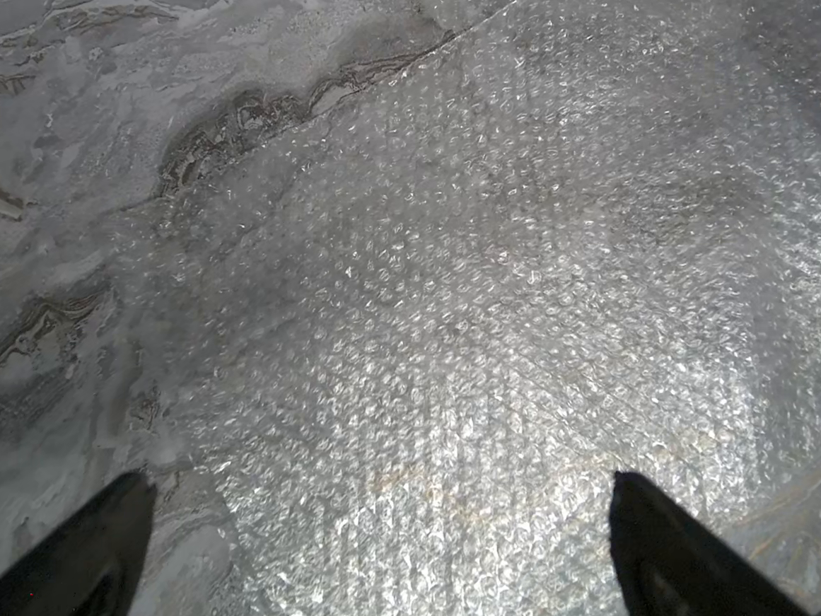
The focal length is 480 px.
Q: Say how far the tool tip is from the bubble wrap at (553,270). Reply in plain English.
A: Distance is 21.6 cm.
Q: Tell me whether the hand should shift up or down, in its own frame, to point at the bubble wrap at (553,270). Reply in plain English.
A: You'd move down.
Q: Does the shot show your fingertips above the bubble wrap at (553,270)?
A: No.
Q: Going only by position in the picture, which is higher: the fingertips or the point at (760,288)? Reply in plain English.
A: In the picture, the point at (760,288) appears higher than the fingertips.
